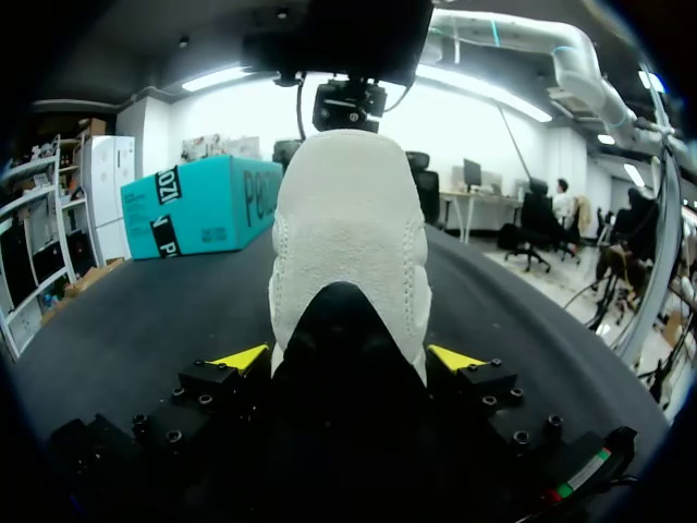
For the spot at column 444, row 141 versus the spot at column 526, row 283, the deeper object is the spot at column 444, row 141.
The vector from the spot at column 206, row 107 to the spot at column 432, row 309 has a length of 386.2 cm.
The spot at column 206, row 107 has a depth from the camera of 228.3 cm.
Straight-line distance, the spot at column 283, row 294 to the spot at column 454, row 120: 369.6 cm.
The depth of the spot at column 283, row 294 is 8.8 cm.
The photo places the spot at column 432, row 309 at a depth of 18.4 cm.
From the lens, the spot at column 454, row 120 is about 262.2 cm away.
